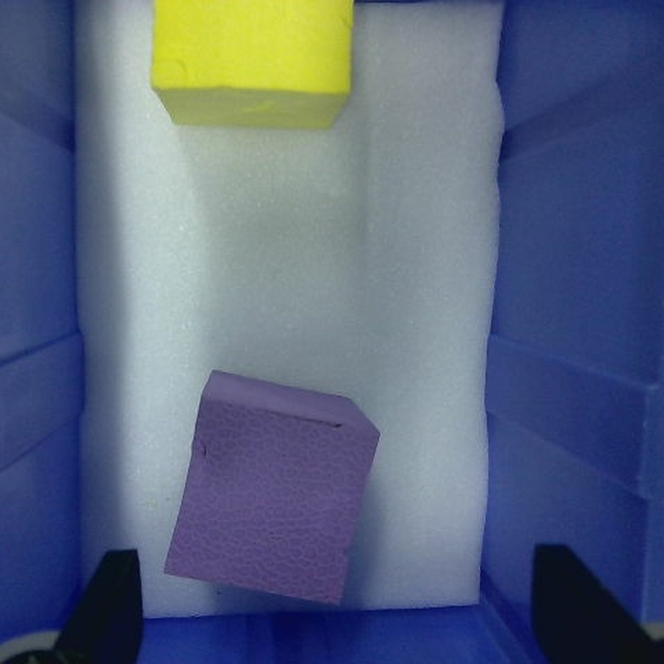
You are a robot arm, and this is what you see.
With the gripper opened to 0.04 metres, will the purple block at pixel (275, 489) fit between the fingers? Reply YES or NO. NO.
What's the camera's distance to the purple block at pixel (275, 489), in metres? Approximately 0.213 metres.
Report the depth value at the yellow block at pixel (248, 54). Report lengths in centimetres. It's roughly 19.8 centimetres from the lens.
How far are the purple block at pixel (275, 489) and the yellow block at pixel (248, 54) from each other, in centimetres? That's roughly 13.9 centimetres.
